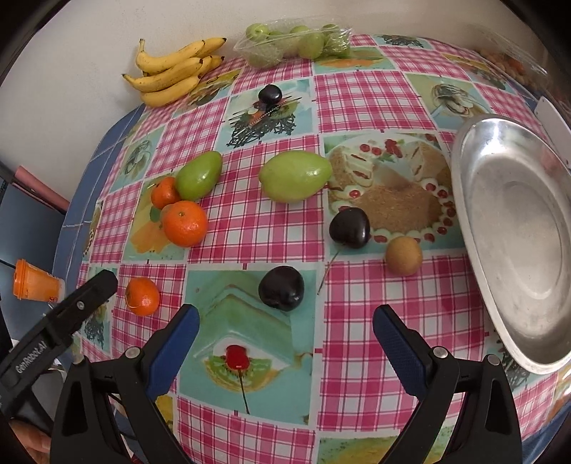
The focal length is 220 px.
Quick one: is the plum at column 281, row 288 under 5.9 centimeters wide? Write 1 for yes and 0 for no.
1
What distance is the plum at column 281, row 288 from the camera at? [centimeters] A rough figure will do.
14 centimeters.
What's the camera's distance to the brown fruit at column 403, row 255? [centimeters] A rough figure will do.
12 centimeters.
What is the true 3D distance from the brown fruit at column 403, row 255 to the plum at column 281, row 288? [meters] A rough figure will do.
0.08 meters.
